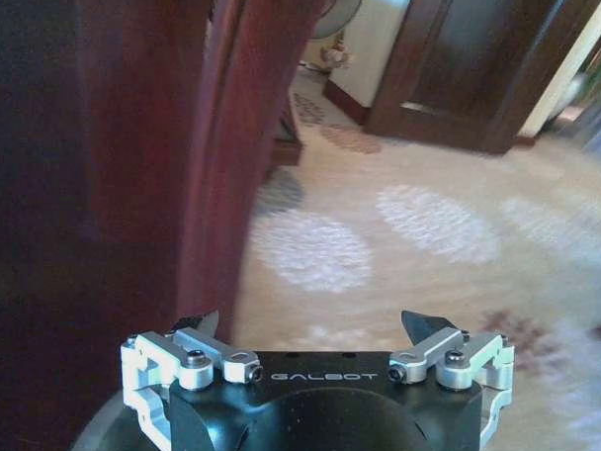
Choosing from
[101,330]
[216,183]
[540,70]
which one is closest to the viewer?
[216,183]

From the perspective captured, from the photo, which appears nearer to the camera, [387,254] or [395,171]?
[387,254]

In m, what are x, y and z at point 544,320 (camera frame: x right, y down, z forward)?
(0.657, 0.257, 1.045)

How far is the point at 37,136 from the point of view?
61.5 cm

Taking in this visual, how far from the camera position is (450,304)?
999 mm

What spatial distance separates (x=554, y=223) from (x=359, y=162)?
2.758 feet

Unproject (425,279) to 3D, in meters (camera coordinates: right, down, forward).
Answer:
(0.340, 0.147, 1.057)

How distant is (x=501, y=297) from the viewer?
108.2 centimetres

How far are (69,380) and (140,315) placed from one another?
0.144 m

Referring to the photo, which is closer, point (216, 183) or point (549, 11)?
point (216, 183)

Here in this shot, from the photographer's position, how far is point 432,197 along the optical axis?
1.483 m

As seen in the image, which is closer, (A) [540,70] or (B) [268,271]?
(B) [268,271]

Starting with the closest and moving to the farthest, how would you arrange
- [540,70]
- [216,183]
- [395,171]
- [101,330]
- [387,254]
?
[216,183]
[101,330]
[387,254]
[395,171]
[540,70]

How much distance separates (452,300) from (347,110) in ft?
4.216

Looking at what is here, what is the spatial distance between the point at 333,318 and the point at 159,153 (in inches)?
19.57

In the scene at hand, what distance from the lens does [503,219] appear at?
1497 mm

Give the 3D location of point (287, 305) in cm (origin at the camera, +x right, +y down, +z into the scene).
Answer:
(-2.9, 17.5, 85.2)

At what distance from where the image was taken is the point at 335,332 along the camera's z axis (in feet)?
2.709

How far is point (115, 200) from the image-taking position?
726 millimetres

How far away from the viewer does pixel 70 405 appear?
50.9cm

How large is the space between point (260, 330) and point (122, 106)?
484 millimetres

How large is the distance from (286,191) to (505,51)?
1311 mm

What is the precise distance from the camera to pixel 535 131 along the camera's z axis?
2375 mm
